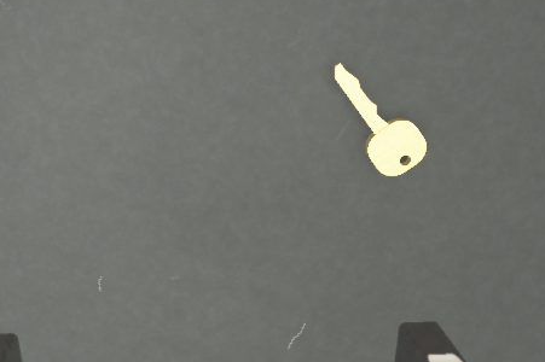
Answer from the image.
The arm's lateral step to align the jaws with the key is 61mm to the right.
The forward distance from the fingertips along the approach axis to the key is 75mm.
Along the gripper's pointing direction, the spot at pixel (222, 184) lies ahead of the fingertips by 78mm.
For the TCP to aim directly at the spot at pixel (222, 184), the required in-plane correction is 7mm to the right and 6mm up.
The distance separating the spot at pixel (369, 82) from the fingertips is 104mm.
